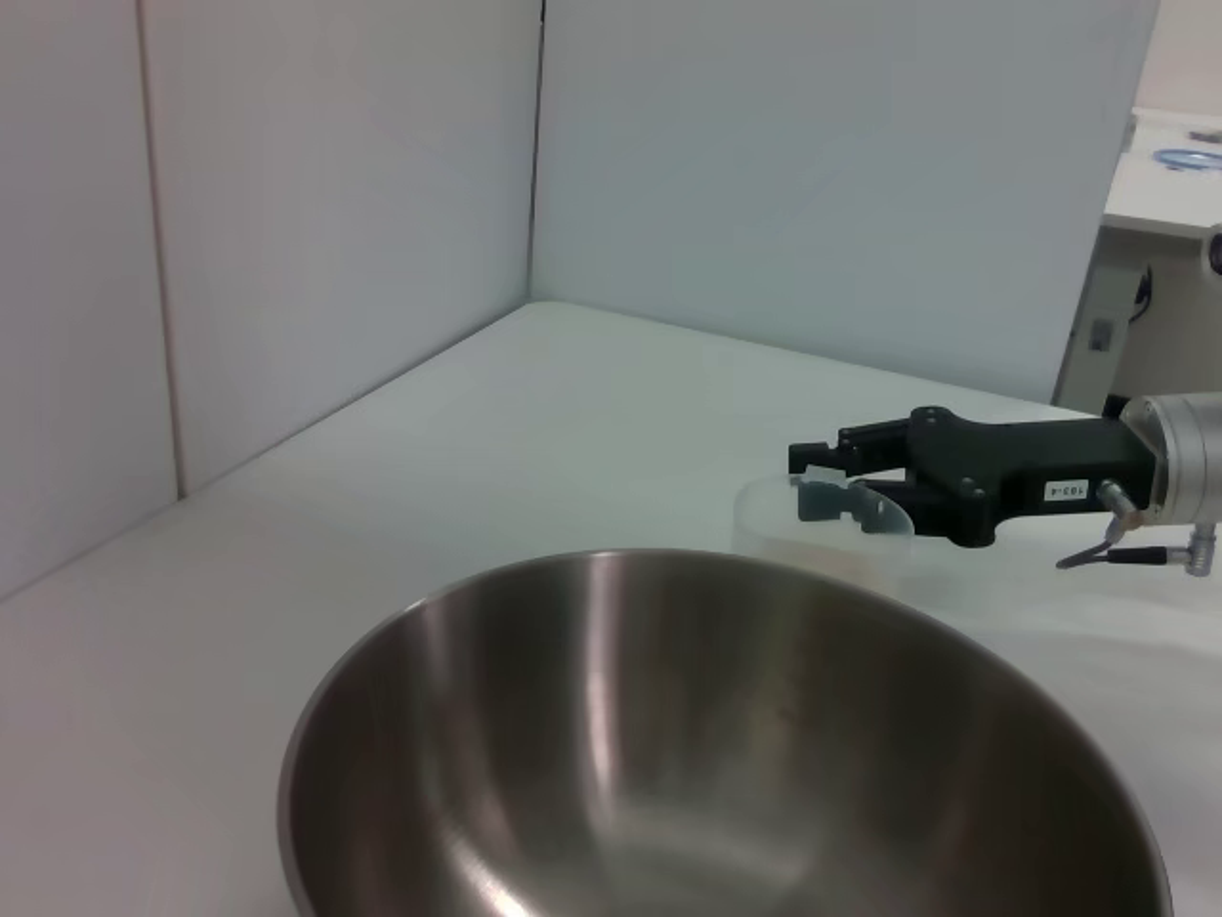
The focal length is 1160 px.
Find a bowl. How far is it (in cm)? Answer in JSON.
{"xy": [726, 763], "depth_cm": 41.3}
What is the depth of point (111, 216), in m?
0.502
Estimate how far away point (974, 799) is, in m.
0.367
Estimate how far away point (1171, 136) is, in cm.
214.4
